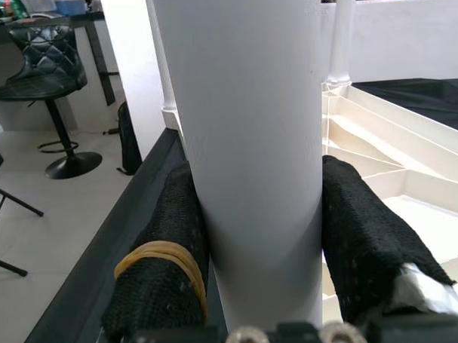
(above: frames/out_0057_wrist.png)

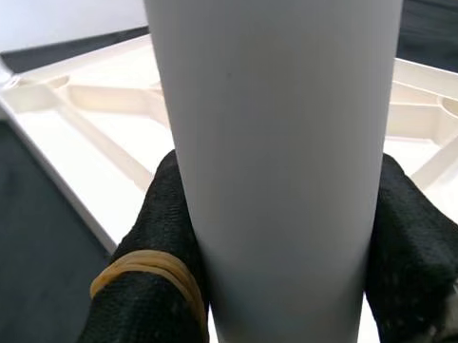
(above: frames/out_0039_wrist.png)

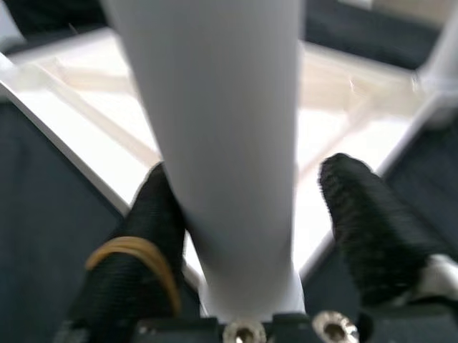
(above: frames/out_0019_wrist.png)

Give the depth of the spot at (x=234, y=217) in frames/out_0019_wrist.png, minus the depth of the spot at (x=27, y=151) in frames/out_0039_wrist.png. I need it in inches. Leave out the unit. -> -10.4
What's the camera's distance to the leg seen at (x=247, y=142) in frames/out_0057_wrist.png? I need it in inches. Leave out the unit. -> 2.5
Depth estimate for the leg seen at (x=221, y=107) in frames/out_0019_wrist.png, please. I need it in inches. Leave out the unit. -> 2.3
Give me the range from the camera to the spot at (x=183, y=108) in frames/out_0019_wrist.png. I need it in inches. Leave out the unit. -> 2.3
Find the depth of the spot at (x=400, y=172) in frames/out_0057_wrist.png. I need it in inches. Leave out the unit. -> 12.7
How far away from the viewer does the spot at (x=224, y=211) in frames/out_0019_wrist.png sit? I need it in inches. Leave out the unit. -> 2.8
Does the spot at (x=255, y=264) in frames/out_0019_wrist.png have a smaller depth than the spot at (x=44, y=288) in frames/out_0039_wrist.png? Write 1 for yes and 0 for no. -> 1
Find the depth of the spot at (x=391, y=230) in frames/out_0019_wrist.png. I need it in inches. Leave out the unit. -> 2.4
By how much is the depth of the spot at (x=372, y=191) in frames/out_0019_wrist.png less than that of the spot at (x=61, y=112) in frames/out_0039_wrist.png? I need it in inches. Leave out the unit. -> 11.6
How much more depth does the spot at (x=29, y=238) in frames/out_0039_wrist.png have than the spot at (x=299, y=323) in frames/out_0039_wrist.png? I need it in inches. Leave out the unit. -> 7.6
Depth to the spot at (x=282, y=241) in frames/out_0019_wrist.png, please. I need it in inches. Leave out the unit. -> 3.4
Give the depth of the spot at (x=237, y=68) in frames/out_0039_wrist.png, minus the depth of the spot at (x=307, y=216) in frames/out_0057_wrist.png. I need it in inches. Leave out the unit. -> -0.9
